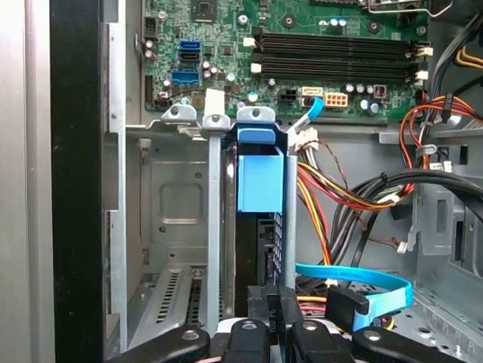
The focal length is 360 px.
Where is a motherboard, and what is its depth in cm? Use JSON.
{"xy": [273, 29], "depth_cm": 30.5}
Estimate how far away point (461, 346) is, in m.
0.222
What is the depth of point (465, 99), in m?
0.338
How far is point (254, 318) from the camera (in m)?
0.129
